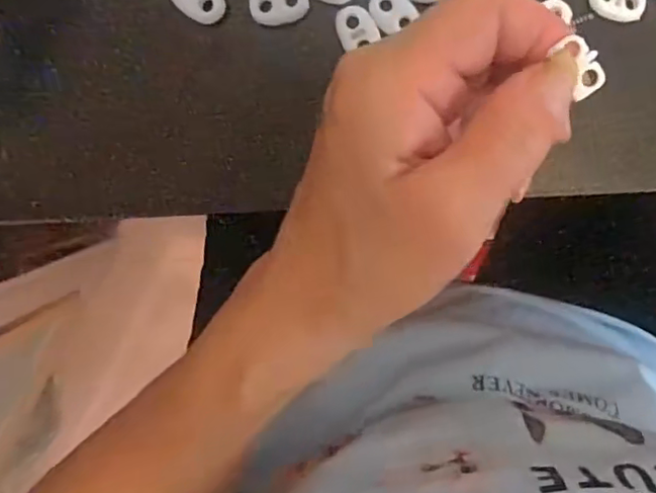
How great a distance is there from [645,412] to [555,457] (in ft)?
0.320

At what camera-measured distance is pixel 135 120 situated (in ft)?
0.905

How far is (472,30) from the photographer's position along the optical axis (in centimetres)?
15.7

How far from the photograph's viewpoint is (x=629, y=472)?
22.7cm

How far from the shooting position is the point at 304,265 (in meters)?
0.180

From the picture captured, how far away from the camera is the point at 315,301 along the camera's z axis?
0.179 meters

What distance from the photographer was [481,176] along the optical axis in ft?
0.498

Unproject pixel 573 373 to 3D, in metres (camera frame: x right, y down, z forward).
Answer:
(0.133, 0.068, 0.317)

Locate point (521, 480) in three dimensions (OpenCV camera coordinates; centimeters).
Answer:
(7.3, 8.8, 22.6)

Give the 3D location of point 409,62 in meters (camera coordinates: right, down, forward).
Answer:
(0.022, -0.048, 0.155)

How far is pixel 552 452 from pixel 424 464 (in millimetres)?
53

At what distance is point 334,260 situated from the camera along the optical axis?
0.172 meters

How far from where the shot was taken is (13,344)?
2.756 feet

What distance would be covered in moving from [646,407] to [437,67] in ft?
0.796

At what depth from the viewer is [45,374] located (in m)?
0.892
